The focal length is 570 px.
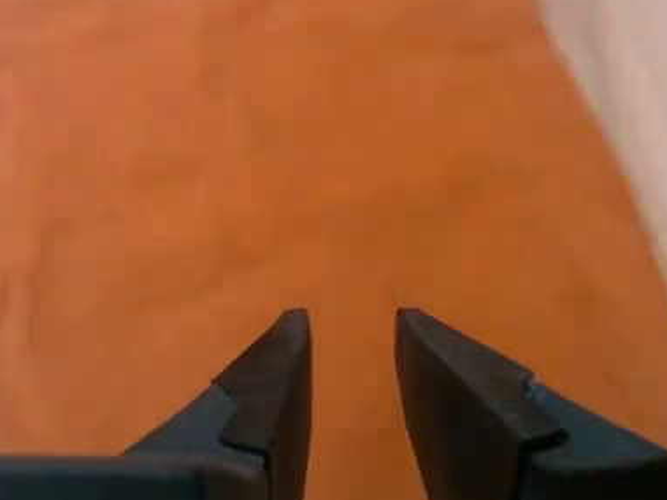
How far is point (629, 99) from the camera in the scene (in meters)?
0.19

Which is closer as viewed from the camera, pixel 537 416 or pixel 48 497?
pixel 48 497

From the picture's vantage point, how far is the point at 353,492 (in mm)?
144

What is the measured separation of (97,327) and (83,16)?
13.3 cm

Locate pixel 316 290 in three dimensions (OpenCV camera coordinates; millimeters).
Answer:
(-5, 12, 167)

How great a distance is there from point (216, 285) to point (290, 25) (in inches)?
4.15

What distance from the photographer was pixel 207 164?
0.616 feet

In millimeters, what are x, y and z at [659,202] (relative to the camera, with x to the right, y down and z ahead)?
(96, -14, 173)

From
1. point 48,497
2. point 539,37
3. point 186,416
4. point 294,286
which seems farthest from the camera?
point 539,37

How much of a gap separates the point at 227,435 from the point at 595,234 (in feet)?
0.47

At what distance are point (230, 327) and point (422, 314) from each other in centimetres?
7.6

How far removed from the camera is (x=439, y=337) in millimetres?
91

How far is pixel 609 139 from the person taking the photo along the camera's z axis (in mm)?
183

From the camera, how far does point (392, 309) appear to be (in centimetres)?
16.3

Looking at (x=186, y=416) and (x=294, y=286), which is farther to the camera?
(x=294, y=286)

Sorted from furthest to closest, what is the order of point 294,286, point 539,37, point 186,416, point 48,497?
point 539,37
point 294,286
point 186,416
point 48,497

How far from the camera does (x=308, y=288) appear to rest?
6.57 inches

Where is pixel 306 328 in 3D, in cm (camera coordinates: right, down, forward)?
(-0.5, 1.3, 9.5)

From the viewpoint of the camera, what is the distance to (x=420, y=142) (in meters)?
0.19

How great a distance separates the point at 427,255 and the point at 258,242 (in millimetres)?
51

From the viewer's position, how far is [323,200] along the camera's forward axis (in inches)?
7.04

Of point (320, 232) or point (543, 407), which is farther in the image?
point (320, 232)

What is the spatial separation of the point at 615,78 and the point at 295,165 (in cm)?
11.0
